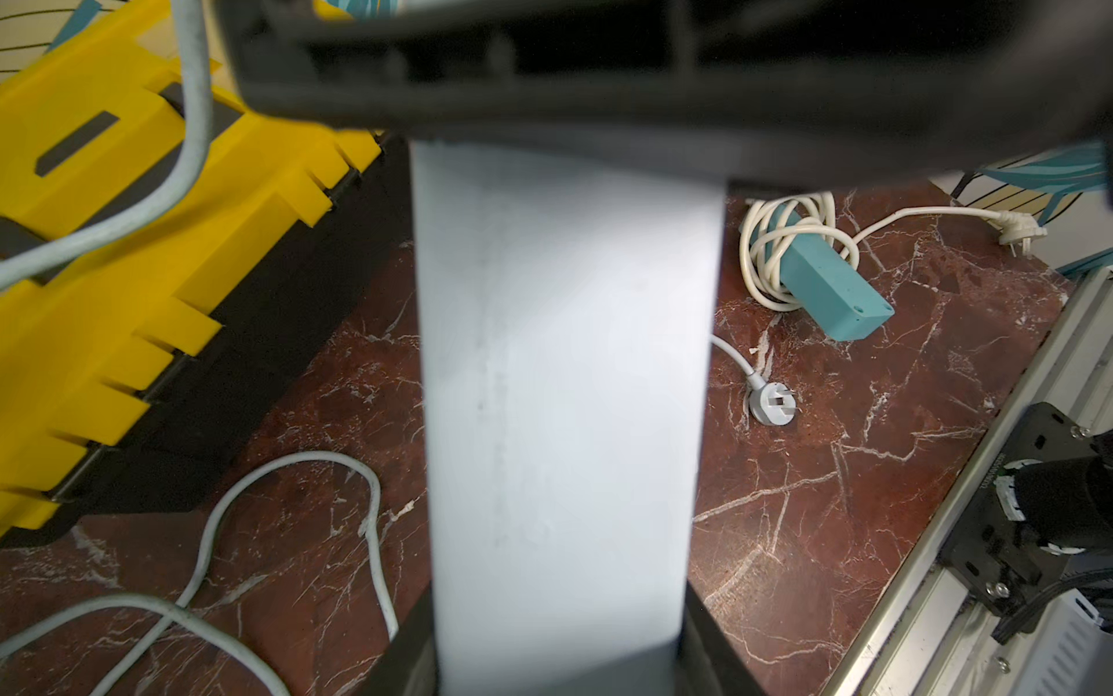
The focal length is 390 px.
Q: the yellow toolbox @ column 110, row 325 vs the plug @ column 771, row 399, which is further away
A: In this photo, of the yellow toolbox @ column 110, row 325 and the plug @ column 771, row 399, the more distant one is the plug.
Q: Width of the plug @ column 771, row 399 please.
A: The estimated width of the plug @ column 771, row 399 is 41 mm.
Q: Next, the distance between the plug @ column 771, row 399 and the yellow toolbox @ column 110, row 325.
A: The real-world distance between the plug @ column 771, row 399 and the yellow toolbox @ column 110, row 325 is approximately 457 mm.
